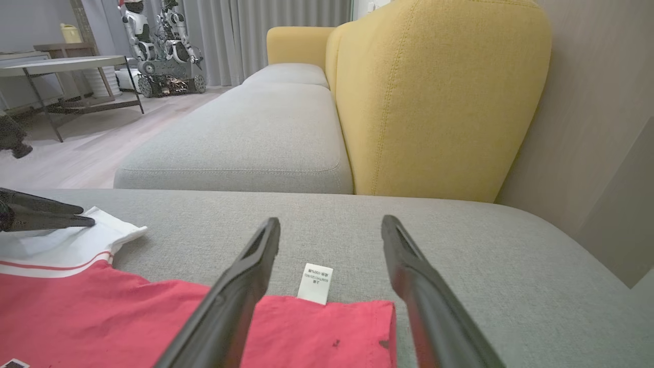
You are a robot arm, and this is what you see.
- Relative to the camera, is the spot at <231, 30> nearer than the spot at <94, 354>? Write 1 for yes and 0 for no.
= 0
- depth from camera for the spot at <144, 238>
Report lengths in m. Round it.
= 0.29
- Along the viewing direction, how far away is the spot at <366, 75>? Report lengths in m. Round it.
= 0.52
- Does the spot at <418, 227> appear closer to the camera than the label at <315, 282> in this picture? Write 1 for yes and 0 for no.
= 0
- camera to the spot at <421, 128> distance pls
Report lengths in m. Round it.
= 0.46
